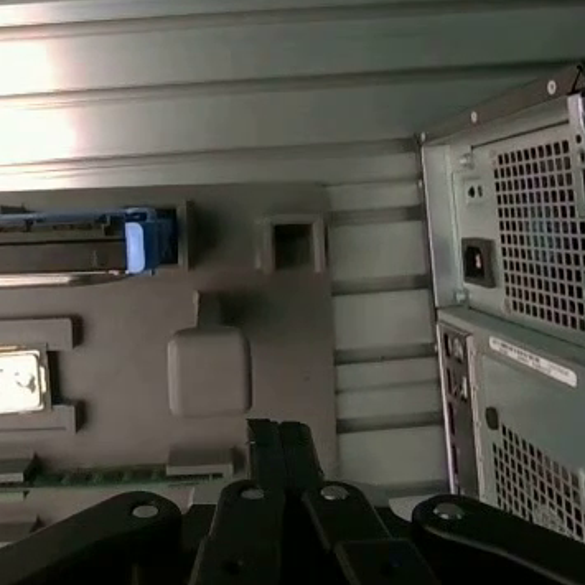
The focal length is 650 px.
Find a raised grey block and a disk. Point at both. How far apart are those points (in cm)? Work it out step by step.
Raised grey block: at (206, 371), depth ≈ 22.8 cm
Disk: at (0, 249), depth ≈ 21.7 cm
Difference in the image plane ≈ 8.1 cm
Depth difference = 22.8 − 21.7 = 1.1 cm
Straight-line distance = √(difference in the image plane² + depth difference²) = √(8.1² + 1.1²) = 8.2 cm
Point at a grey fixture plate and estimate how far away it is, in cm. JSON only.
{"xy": [248, 313], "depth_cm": 36.9}
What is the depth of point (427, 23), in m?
0.379
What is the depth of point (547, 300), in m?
0.274
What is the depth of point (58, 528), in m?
0.100
